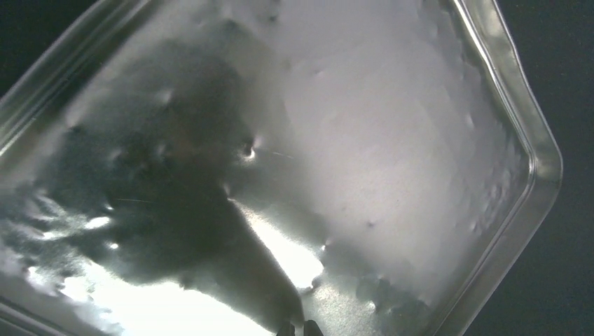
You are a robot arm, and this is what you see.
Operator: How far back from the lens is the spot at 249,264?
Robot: Maybe 10.3 centimeters.
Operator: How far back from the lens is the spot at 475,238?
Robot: Maybe 14.6 centimeters.
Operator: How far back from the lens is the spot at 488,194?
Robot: Maybe 14.3 centimeters.
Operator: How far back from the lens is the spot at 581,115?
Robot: Maybe 16.3 centimeters.
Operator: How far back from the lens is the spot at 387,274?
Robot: Maybe 12.7 centimeters.
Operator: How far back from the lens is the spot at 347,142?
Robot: Maybe 10.8 centimeters.
